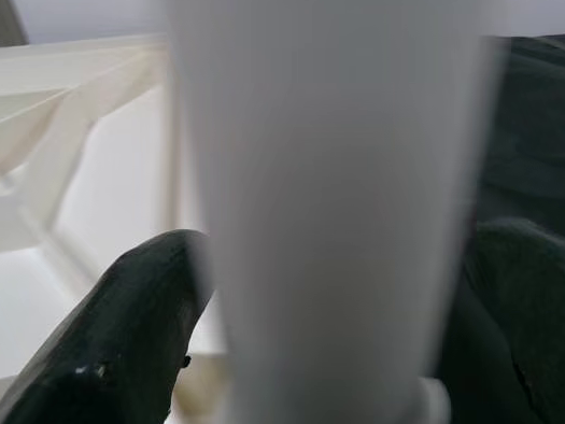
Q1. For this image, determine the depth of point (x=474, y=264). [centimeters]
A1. I'd say 9cm.

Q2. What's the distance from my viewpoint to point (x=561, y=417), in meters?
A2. Close to 0.06m.

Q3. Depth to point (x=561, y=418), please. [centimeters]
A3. 6cm or so.

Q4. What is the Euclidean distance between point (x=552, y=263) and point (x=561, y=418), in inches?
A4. ~1in

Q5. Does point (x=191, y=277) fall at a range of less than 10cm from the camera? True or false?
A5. True

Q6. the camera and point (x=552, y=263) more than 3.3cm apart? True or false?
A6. True

